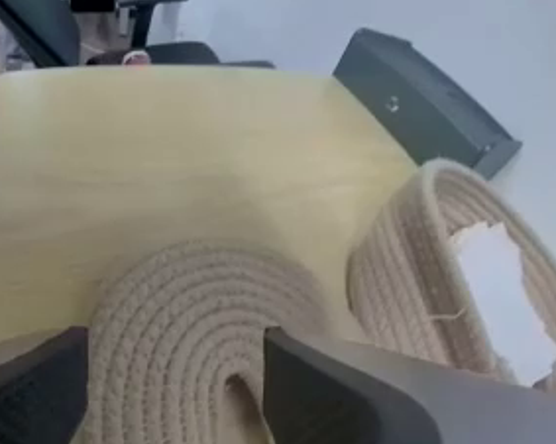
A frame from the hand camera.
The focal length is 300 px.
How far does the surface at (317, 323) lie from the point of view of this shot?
Approximately 0.208 m.

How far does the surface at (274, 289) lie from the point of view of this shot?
Approximately 0.208 m.

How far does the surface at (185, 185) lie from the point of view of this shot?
Approximately 0.222 m.

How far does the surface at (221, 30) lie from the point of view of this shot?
Approximately 0.931 m.

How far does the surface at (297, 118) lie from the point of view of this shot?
Approximately 0.335 m.

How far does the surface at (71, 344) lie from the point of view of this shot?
Approximately 0.081 m.

